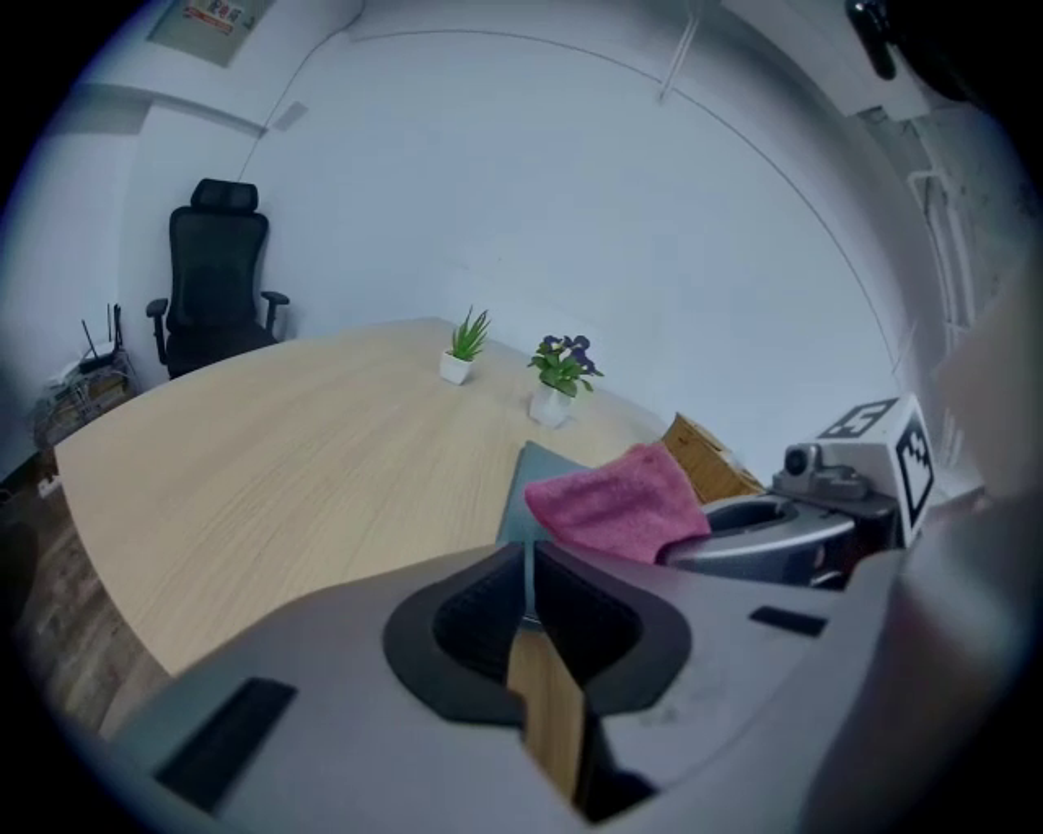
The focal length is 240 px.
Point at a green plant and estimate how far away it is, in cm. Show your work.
Position in the image: (563, 364)
Edges: (539, 345), (591, 376)
Size in the image = sqrt((591 - 539)**2 + (376 - 345)**2) = 61 px
Actual size ~ 9.7 cm
Distance = focal length * actual size / size in the image = 240 * 9.7 / 61 = 38.2 cm
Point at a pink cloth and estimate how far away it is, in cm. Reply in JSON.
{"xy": [628, 509], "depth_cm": 11.3}
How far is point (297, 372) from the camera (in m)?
0.26
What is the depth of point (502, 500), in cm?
23.8
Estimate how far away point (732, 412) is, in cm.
98.3
